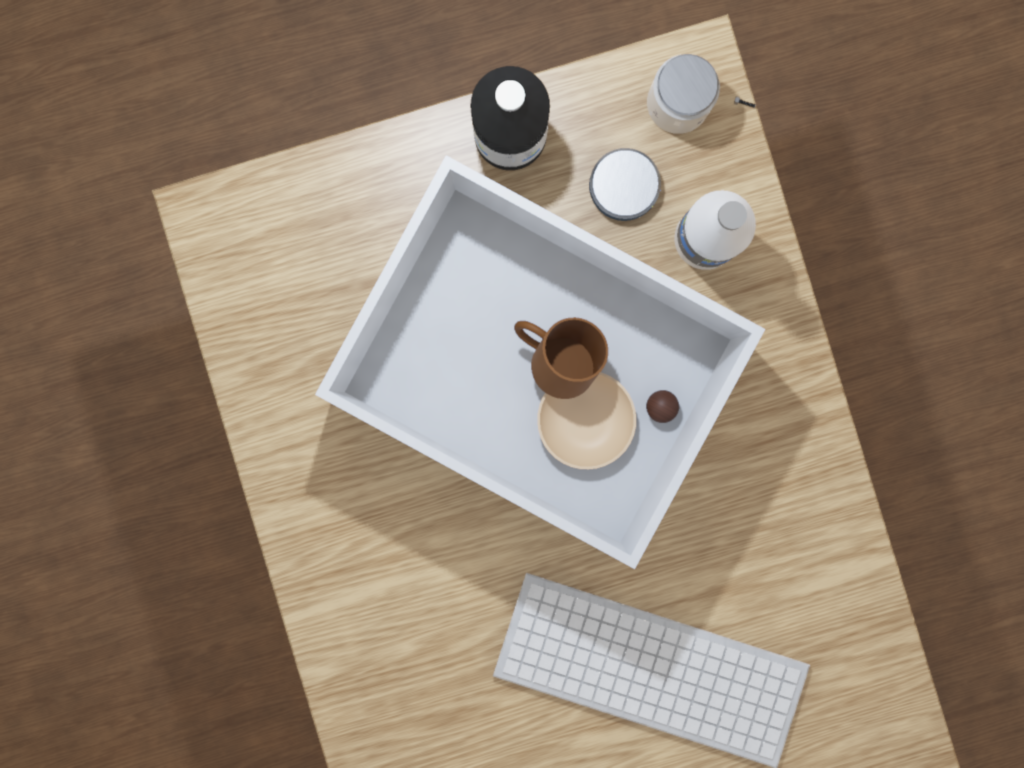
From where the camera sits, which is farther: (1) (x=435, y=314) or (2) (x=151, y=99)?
(2) (x=151, y=99)

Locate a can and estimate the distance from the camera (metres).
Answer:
(624, 184), 2.427 metres

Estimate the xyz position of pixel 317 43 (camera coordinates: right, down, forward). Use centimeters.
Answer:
(-32.4, -56.8, 339.4)

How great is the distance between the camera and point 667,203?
2.462 m

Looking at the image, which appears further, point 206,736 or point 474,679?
point 206,736

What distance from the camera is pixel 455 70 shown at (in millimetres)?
3394

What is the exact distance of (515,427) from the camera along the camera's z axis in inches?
96.68

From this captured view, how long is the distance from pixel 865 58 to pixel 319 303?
4.336ft

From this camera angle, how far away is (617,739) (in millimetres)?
2454

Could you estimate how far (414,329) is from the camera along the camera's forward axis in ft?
8.061

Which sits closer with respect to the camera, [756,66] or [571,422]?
[571,422]

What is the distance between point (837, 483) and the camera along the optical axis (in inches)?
96.77

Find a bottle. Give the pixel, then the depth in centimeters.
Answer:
(715,230), 222.5 centimeters

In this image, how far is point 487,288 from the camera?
2458 mm

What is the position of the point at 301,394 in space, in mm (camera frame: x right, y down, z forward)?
(-254, 13, 2459)

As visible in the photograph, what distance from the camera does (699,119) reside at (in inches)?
93.02

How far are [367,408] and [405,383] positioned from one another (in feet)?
0.428

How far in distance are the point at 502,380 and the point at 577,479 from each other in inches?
5.90

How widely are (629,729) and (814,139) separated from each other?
1.300m
